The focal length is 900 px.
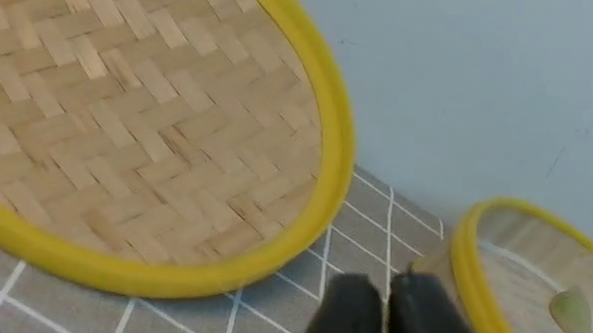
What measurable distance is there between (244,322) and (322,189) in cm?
8.3

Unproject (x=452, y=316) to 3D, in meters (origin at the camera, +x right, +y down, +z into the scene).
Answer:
(0.017, 0.017, 0.101)

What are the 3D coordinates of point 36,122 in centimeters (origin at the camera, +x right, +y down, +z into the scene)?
(-11.4, -2.0, 41.1)

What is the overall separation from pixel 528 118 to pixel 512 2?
0.287ft

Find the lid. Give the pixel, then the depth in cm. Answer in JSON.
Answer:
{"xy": [106, 84], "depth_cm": 44.1}

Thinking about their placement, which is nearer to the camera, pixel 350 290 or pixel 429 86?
pixel 350 290

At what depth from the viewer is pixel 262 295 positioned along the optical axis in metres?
0.463

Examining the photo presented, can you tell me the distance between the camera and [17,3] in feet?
1.430

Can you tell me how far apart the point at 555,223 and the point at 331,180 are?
22.0 cm

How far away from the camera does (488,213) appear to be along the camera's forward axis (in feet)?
1.986

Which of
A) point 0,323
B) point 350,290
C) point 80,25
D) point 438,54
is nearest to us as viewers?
point 350,290

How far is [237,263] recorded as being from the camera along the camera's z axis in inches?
16.66

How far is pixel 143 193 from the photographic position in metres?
0.422

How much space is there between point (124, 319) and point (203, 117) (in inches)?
4.72

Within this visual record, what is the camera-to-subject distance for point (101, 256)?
0.387 m

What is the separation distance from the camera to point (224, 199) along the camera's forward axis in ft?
1.466

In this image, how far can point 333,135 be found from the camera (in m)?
0.509

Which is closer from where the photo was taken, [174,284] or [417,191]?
[174,284]
